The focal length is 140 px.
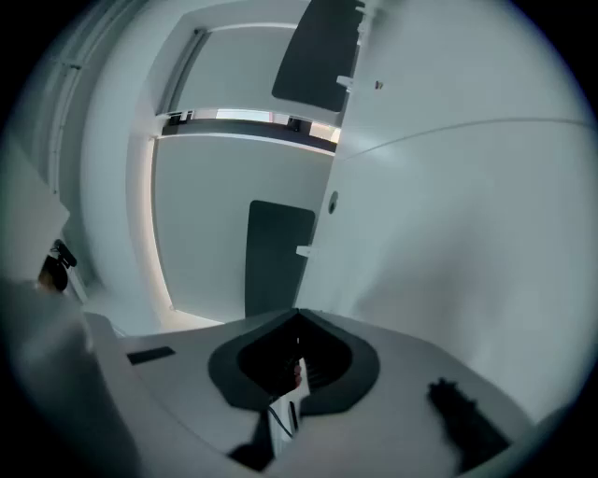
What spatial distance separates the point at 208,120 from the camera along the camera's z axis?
0.51 metres

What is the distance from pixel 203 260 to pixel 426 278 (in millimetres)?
871

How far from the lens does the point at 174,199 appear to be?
0.56m

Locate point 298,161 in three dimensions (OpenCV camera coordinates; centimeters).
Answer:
(-0.8, -32.7, 56.3)

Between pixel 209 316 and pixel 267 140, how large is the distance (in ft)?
3.78

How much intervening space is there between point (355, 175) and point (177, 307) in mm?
1323

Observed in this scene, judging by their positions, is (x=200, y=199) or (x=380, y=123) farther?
(x=200, y=199)

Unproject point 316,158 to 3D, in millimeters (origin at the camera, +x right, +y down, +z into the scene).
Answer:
(70, -348, 565)

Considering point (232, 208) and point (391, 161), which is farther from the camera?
point (232, 208)

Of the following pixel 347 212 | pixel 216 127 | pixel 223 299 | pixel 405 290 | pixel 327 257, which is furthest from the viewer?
pixel 223 299

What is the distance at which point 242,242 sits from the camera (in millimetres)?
663

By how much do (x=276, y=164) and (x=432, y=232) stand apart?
596mm

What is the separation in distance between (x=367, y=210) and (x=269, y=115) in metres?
0.70

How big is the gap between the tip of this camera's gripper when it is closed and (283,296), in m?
0.58

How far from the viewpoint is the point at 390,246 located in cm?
15.5

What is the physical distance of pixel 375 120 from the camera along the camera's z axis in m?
0.20

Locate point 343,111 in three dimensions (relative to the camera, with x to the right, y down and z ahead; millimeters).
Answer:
(142, -418, 362)

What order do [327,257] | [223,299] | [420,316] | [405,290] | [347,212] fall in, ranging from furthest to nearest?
[223,299] → [327,257] → [347,212] → [405,290] → [420,316]

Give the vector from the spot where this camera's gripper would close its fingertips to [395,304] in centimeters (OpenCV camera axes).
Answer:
(10.9, 1.9, 2.0)

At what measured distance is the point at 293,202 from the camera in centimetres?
61.6

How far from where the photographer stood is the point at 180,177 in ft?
1.73

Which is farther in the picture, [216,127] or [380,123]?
[216,127]

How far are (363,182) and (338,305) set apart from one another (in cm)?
22.9

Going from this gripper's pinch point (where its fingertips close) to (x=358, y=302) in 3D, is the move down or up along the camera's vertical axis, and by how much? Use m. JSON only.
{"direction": "down", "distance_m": 0.043}

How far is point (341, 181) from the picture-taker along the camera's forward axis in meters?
0.34

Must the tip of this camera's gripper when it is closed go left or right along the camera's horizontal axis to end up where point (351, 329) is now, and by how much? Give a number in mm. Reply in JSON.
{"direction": "right", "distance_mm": 38}

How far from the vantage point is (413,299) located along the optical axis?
4.24 inches
